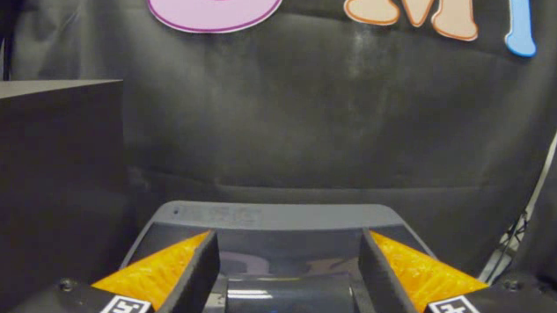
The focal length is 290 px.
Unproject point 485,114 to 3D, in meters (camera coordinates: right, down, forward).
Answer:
(0.459, -0.094, 0.516)

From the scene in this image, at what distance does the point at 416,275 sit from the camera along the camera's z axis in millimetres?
99

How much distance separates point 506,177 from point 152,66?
864 mm

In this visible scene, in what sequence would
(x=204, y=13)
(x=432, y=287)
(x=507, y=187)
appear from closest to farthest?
1. (x=432, y=287)
2. (x=204, y=13)
3. (x=507, y=187)

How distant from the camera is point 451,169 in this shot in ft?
1.888

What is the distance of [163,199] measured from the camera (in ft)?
1.910

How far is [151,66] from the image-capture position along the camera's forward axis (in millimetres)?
455

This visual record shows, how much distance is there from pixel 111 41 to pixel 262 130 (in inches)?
13.78

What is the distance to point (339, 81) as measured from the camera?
0.487 metres

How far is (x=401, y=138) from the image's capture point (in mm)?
541

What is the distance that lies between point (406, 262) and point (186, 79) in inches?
18.41

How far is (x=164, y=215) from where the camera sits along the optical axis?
0.412 meters

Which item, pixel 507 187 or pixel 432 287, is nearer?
pixel 432 287

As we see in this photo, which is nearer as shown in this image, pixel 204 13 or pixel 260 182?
pixel 204 13

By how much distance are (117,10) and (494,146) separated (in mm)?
876

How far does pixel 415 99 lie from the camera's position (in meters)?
0.508

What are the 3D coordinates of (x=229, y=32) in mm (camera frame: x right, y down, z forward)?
(-84, -230, 426)

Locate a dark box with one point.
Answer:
[2, 177]
